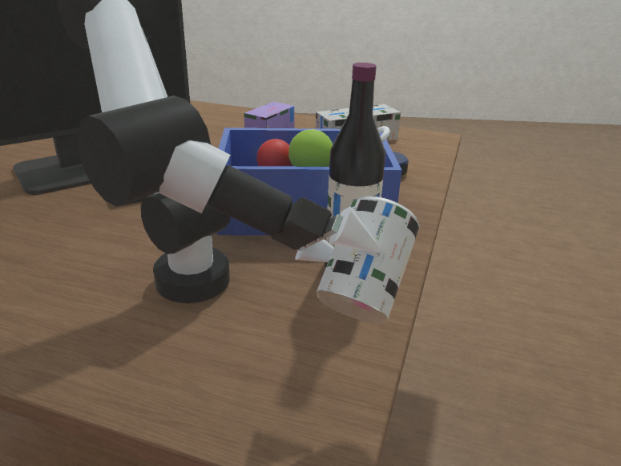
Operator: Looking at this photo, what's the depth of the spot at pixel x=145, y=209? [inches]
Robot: Approximately 27 in.
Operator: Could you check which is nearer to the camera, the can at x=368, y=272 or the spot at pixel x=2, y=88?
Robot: That's the can at x=368, y=272.
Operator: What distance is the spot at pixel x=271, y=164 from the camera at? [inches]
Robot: It's roughly 36 in from the lens.
